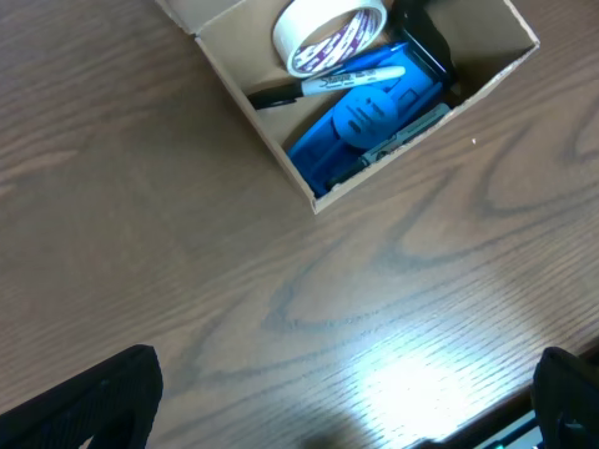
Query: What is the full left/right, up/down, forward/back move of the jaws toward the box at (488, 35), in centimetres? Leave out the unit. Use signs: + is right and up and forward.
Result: 11.0, 6.7, 26.8
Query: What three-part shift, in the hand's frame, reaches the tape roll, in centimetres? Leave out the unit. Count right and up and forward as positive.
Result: -1.5, 5.6, 28.7
